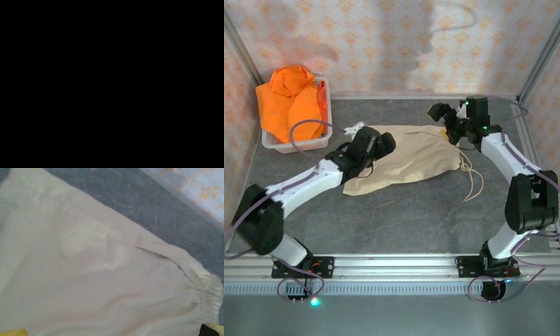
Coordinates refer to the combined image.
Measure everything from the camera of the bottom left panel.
For alignment with the elastic waistband near <209, 290>, would you move the gripper left or right?
Answer: right
